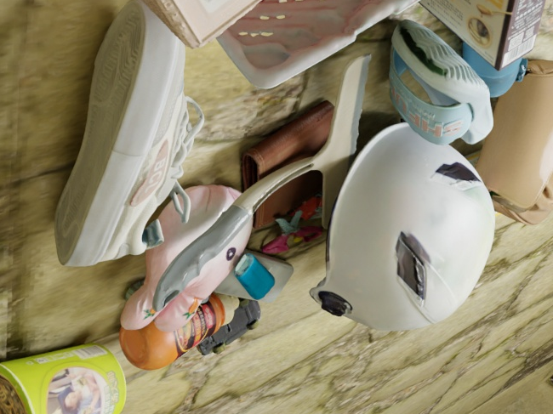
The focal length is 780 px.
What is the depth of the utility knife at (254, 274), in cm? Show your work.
Edge pixels: (240, 260), (268, 293)
Physical span across the line of sight ≈ 4.5 cm
Span in pixels = √((268 − 240)² + (293 − 260)²) = 43 px
Depth = focal length × physical span ÷ span in pixels = 780 × 4.5 ÷ 43 = 81.6 cm
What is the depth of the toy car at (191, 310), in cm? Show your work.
Edge pixels: (125, 287), (199, 310)
Physical span across the line of sight ≈ 7.8 cm
Span in pixels = √((199 − 125)² + (310 − 287)²) = 77 px
Depth = focal length × physical span ÷ span in pixels = 780 × 7.8 ÷ 77 = 79.0 cm
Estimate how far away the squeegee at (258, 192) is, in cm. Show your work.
Edge pixels: (369, 63), (151, 306)
Physical span across the line of sight ≈ 28.9 cm
Span in pixels = √((369 − 151)² + (306 − 63)²) = 326 px
Depth = focal length × physical span ÷ span in pixels = 780 × 28.9 ÷ 326 = 69.1 cm
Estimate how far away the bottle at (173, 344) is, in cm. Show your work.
Edge pixels: (124, 356), (232, 315)
Physical span across the line of sight ≈ 12.5 cm
Span in pixels = √((232 − 124)² + (356 − 315)²) = 116 px
Depth = focal length × physical span ÷ span in pixels = 780 × 12.5 ÷ 116 = 84.1 cm
